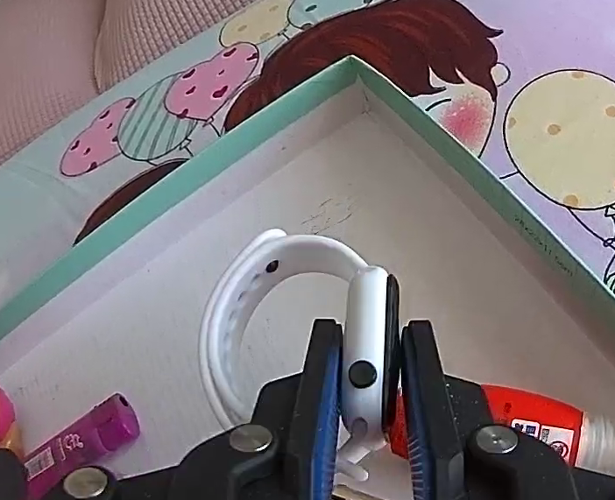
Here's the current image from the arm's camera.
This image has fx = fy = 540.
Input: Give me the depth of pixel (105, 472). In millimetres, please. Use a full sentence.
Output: The distance from the camera to pixel (105, 472) is 76 mm.
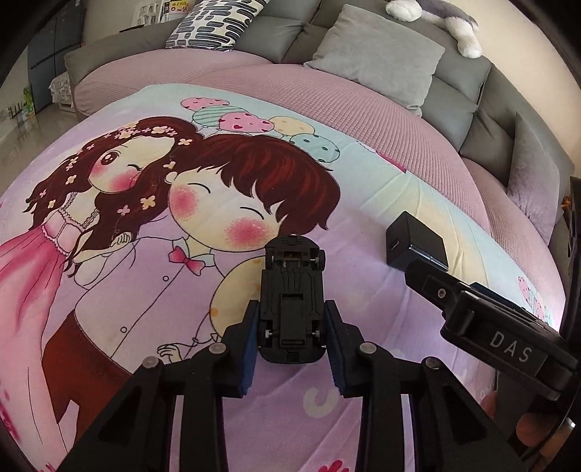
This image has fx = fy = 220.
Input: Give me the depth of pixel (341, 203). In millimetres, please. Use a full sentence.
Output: The distance from the camera to pixel (341, 203) is 187 mm.
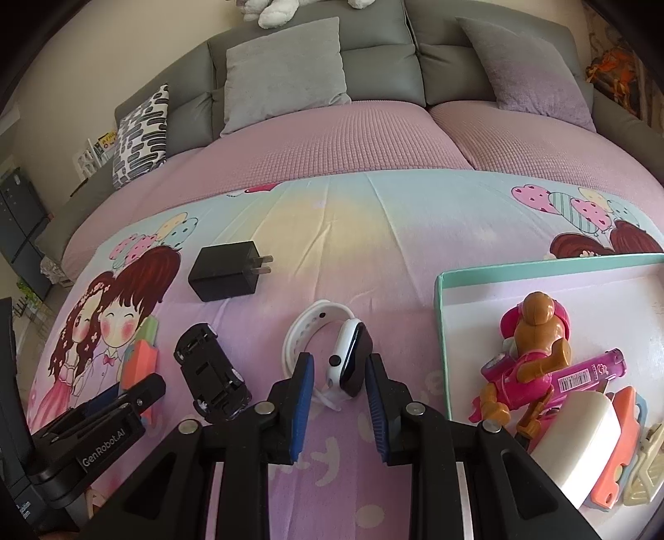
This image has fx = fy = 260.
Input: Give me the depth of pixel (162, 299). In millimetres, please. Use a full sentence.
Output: The distance from the camera to pixel (162, 299) is 211 mm.
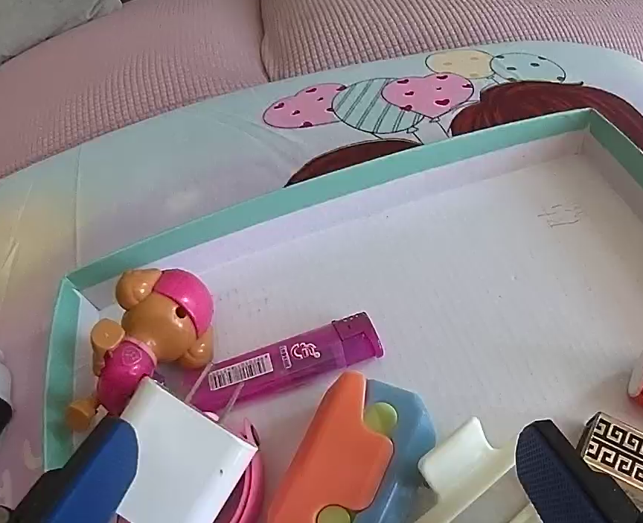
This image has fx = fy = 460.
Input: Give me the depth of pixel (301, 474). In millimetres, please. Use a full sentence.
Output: The distance from the camera to pixel (301, 474) is 134 mm.
